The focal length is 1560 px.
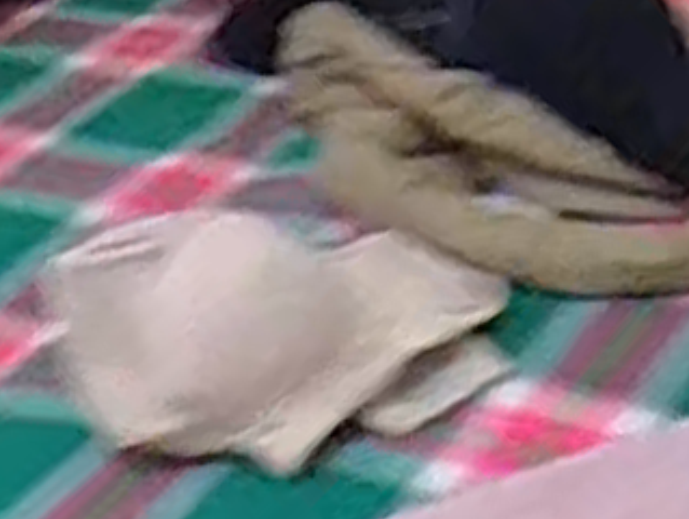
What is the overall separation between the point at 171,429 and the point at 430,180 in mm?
260

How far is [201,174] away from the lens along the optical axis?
1.080 metres

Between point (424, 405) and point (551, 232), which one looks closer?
point (424, 405)

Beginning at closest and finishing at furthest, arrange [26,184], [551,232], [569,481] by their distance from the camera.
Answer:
[569,481]
[551,232]
[26,184]

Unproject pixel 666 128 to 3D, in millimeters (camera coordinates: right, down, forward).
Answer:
(200, -81, 954)

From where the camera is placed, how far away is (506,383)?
0.814m

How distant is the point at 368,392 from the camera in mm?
810

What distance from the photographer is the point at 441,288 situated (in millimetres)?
841

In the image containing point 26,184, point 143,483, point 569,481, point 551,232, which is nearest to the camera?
point 569,481

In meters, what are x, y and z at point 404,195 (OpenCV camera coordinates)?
(0.037, -0.039, 0.956)

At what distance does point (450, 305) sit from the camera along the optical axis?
2.741 feet

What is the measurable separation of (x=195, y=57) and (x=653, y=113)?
447 millimetres

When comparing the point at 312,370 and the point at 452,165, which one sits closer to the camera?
the point at 312,370

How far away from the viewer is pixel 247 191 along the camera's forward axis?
104.4 cm

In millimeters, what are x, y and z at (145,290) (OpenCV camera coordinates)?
(-104, 16, 835)

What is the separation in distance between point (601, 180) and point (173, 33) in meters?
0.487

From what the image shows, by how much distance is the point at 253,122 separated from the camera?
1.181 meters

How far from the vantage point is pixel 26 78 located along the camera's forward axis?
1293 millimetres

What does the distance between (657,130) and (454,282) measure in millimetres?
200

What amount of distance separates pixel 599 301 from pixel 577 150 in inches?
4.90

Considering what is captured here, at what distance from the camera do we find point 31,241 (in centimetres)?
103.3

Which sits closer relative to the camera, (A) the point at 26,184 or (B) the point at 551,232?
(B) the point at 551,232

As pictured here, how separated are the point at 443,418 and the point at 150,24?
629 millimetres
